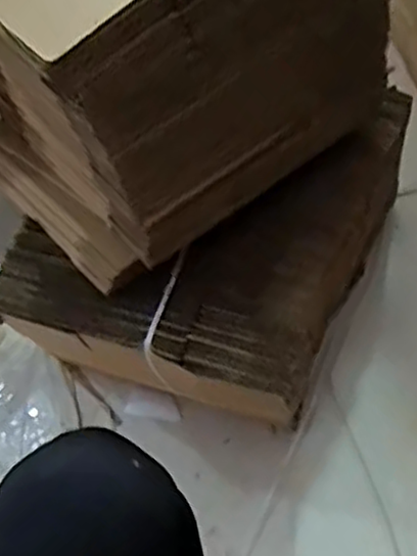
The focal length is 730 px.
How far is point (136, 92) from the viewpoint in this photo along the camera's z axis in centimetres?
54.1

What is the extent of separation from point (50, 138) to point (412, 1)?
0.670 meters

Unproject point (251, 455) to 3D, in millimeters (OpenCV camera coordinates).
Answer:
(50, 205, 821)

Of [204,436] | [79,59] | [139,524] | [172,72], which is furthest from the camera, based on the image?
[204,436]

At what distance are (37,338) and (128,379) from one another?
118 mm

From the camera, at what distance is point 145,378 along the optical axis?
85.8cm

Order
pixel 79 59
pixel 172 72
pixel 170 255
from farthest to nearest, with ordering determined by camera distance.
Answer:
1. pixel 170 255
2. pixel 172 72
3. pixel 79 59

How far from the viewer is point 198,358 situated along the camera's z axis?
634 millimetres

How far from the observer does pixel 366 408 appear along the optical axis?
32.87 inches

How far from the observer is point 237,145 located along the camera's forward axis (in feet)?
2.059

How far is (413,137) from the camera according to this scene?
1.056m

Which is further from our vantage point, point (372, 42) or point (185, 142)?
point (372, 42)

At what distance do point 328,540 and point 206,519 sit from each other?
137mm

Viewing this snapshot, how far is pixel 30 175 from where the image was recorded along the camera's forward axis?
2.320 feet

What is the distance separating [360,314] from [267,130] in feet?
1.185

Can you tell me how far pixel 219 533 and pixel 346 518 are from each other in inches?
5.70

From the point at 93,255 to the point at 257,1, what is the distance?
9.79 inches

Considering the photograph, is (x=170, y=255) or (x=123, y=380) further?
(x=123, y=380)

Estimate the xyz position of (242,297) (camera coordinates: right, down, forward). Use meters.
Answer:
(0.033, 0.020, 0.688)

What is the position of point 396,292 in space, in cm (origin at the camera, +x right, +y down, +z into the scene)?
(24.2, 2.1, 93.6)

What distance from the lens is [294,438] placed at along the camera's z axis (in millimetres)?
812

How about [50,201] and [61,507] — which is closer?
[61,507]

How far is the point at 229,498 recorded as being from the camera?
0.802m
